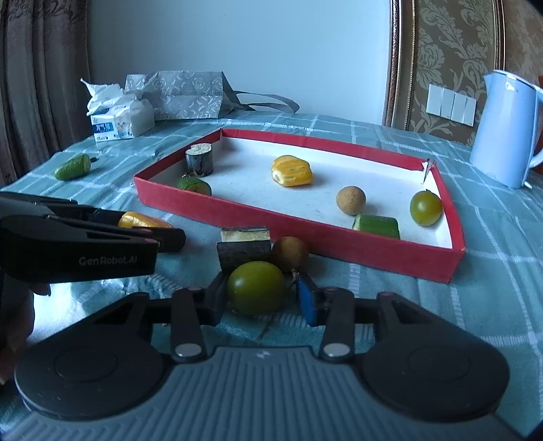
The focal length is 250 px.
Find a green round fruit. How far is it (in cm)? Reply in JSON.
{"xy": [257, 290], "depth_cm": 12.1}
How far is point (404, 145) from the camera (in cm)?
44.6
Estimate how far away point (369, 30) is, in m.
0.539
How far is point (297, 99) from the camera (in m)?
0.730
